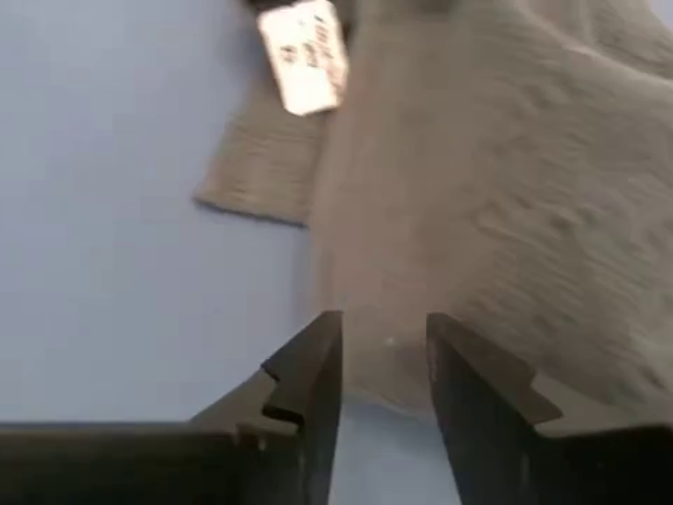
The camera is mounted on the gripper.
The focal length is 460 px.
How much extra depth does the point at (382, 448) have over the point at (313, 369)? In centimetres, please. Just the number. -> 8.9
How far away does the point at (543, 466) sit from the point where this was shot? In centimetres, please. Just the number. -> 5.5
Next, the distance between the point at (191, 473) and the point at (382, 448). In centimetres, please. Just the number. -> 14.0
